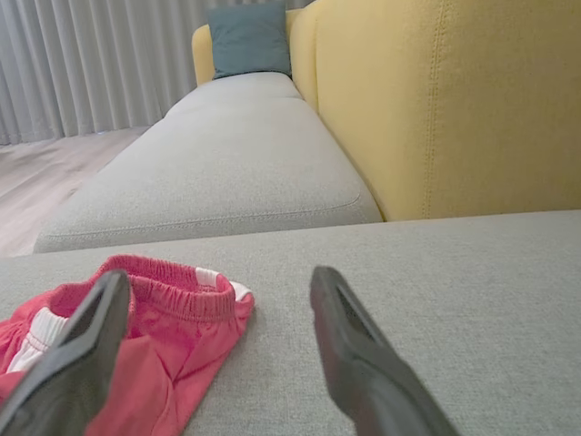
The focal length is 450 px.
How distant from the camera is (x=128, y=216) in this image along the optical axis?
0.673 m

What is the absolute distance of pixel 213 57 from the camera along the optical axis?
273.3 cm

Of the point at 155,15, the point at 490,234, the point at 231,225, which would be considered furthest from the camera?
the point at 155,15

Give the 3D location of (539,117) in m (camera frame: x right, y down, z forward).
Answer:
(0.281, -0.113, 0.569)

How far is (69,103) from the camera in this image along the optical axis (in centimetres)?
365.8

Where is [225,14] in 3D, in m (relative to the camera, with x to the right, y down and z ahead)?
(-0.389, -1.214, 2.720)

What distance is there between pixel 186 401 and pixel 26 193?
2344mm

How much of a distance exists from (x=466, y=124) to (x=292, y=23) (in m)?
2.392

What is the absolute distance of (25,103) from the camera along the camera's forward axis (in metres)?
3.628

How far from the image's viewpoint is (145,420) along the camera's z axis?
20.5 centimetres

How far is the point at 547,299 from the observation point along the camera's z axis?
332mm

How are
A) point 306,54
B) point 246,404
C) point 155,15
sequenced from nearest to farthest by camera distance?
1. point 246,404
2. point 306,54
3. point 155,15

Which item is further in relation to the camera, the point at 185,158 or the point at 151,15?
the point at 151,15

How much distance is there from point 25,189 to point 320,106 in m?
1.691

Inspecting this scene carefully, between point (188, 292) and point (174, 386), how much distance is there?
2.17 inches

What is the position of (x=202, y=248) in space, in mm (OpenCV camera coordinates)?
(-91, 32, 458)

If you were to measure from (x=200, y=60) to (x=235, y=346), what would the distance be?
109.91 inches

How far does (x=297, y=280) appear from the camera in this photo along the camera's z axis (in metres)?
0.368

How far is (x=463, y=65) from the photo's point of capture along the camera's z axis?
1.824 feet

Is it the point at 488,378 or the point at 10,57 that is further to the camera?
the point at 10,57

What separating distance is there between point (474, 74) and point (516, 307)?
0.326 metres

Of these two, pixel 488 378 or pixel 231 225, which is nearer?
pixel 488 378

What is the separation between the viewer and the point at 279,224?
65.9cm
